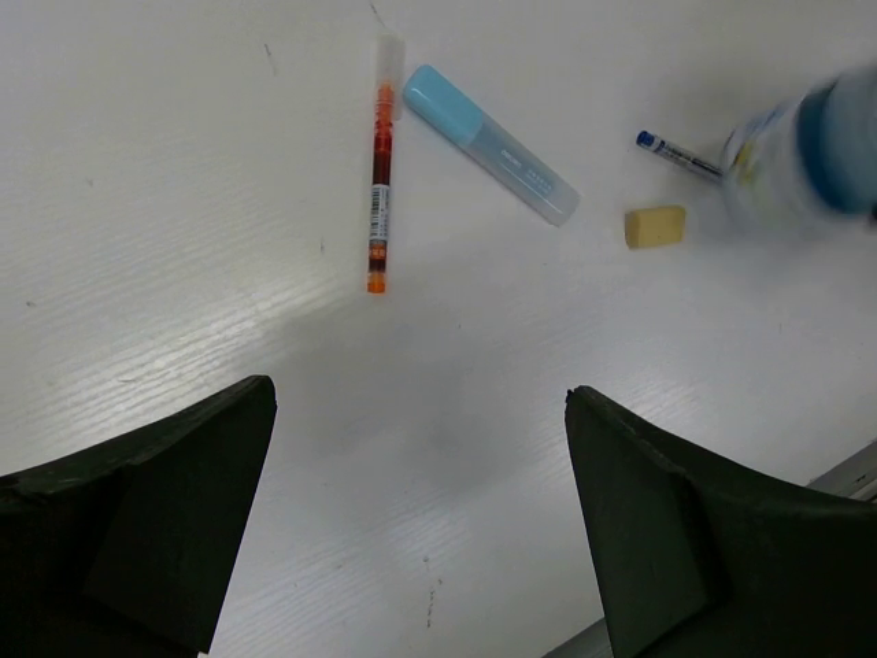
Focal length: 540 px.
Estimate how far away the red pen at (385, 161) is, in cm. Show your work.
True span ≈ 14.5 cm
Edge pixels: (379, 293), (391, 34)
Apparent span = √((391 − 379)² + (293 − 34)²) = 259 px
Distance from the camera = focal length × true span ÷ apparent span = 540 × 14.5 ÷ 259 = 30.2 cm
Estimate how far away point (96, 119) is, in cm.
26.0
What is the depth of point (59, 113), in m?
0.256
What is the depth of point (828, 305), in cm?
37.4
